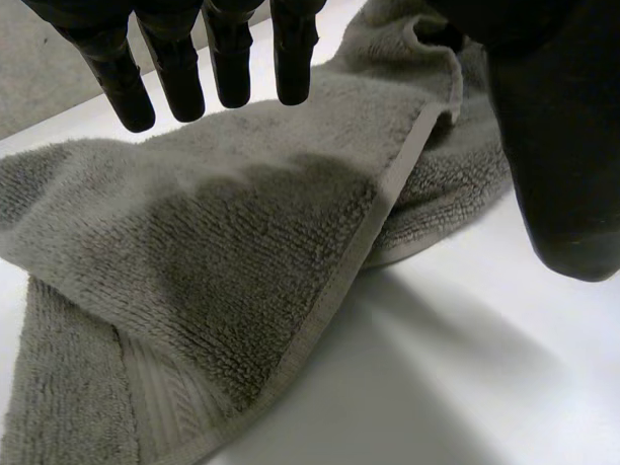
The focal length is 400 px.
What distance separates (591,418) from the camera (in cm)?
17.0

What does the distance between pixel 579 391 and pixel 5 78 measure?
79.2 cm

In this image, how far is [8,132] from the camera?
25.02 inches

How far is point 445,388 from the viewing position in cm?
18.4

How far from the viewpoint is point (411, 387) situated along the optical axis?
189mm

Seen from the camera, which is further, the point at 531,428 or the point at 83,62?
the point at 83,62

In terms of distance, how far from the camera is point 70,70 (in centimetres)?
63.8

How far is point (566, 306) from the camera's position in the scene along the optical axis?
0.669ft

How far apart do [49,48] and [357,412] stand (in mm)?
710

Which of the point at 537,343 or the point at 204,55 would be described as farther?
the point at 204,55

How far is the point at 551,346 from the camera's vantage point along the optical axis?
192 millimetres

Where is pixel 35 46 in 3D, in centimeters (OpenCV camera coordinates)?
(-42.1, -28.6, 60.5)

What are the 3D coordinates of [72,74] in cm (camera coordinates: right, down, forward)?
(-38.7, -25.8, 64.2)

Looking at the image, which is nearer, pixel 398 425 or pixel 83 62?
pixel 398 425

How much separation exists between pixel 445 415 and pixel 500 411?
0.03 meters

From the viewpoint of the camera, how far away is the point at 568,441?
0.543 ft

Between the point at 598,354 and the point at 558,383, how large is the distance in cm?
2.6

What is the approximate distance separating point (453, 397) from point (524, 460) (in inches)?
1.37

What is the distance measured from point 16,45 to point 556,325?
2.511 ft

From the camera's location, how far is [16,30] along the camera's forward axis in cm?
58.7

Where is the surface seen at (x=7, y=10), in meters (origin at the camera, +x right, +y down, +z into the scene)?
(-0.438, -0.322, 0.573)
